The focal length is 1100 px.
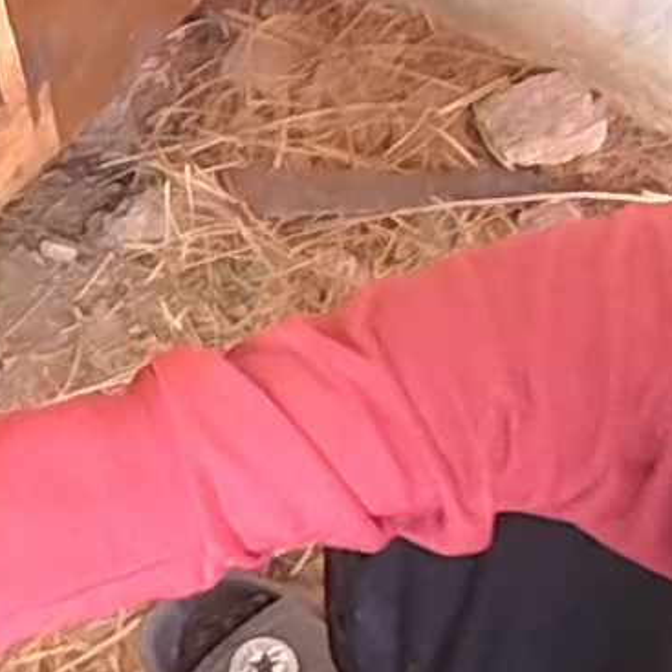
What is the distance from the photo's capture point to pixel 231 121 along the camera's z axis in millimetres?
1012

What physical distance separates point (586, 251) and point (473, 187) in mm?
674

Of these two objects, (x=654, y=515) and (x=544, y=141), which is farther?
(x=544, y=141)

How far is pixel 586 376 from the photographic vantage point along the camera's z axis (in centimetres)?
30.0

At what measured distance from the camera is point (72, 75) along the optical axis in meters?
0.799

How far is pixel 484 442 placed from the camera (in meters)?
0.302

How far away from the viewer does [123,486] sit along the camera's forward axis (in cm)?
28.2

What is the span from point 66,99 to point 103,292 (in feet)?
0.610

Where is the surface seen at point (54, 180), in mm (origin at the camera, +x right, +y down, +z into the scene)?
(-269, -148, 1038)

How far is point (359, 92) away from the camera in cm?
100.9

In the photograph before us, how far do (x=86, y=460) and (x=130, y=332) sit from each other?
633 mm

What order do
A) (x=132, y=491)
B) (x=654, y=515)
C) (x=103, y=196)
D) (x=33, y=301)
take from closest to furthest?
(x=132, y=491) → (x=654, y=515) → (x=33, y=301) → (x=103, y=196)

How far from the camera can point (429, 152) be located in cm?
96.7

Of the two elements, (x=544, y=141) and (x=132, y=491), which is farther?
(x=544, y=141)

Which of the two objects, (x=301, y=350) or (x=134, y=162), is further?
(x=134, y=162)

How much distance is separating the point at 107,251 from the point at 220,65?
0.716 feet

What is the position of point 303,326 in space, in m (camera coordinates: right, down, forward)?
(-0.009, -0.003, 0.311)

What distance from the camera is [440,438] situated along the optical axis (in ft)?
0.989

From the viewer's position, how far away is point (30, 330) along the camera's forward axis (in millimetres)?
895

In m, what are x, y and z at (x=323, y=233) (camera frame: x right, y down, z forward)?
(-0.011, -0.089, 0.955)

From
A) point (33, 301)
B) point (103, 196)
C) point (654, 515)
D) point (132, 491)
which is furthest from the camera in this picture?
point (103, 196)

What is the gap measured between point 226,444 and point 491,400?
72 mm

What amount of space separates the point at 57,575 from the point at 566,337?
0.147 meters
